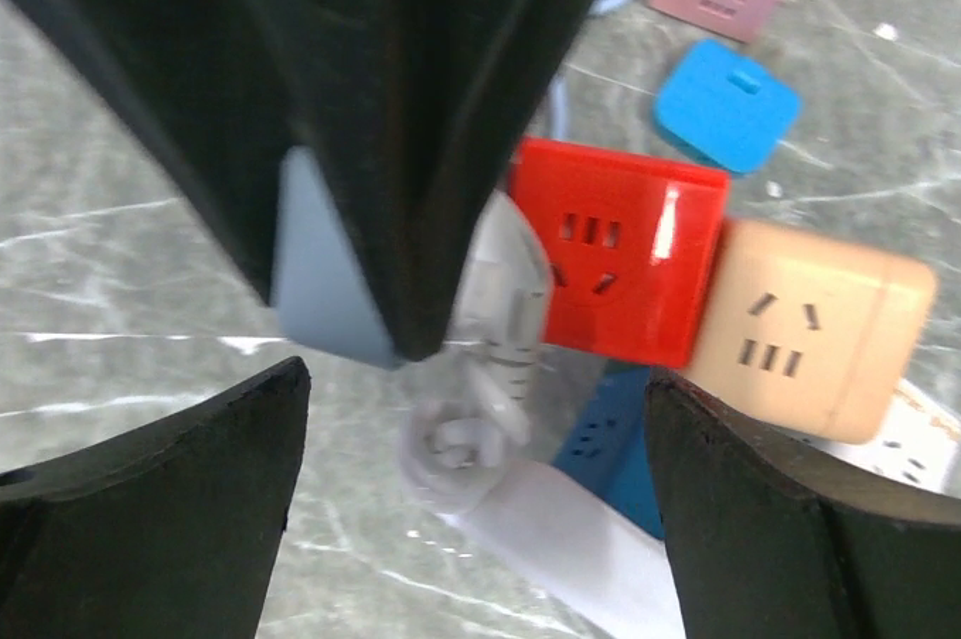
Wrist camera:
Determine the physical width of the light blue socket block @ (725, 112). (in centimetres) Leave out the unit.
6.4

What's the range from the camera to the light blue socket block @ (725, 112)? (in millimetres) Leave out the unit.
312

